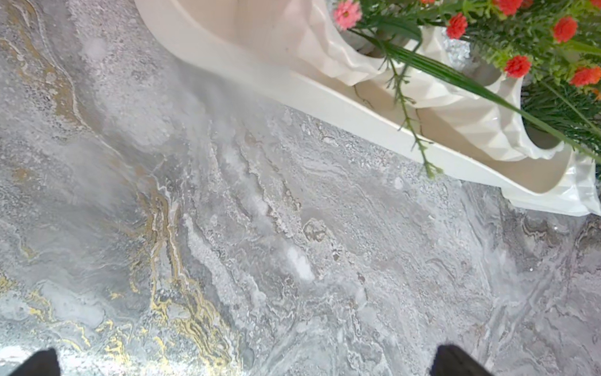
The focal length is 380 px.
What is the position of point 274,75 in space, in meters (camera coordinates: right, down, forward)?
(-0.015, -0.055, 0.194)

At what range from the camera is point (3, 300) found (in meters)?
0.188

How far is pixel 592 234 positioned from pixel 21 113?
0.648 metres

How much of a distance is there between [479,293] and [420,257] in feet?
0.322

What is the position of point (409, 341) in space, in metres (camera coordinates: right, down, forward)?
(0.094, 0.126, 0.377)

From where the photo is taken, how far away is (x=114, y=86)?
207 millimetres

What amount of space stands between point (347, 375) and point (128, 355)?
181 millimetres

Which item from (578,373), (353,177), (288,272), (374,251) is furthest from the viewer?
(578,373)

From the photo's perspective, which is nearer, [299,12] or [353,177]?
[299,12]

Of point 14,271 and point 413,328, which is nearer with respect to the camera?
point 14,271

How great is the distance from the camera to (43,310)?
7.89 inches

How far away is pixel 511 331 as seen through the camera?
47.1 centimetres

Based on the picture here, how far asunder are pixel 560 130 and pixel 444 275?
0.158 m

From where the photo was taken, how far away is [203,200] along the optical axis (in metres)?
0.247

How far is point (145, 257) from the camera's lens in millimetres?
230

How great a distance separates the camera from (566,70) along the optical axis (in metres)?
0.207

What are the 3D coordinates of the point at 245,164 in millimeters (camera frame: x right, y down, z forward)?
(-39, -16, 262)

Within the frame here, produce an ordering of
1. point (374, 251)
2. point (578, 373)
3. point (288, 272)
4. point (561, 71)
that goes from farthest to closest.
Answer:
1. point (578, 373)
2. point (374, 251)
3. point (288, 272)
4. point (561, 71)

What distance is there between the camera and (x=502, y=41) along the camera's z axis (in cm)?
21.2

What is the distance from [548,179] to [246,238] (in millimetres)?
244

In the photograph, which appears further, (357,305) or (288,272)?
(357,305)

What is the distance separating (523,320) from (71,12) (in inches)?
20.52

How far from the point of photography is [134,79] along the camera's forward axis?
213 millimetres
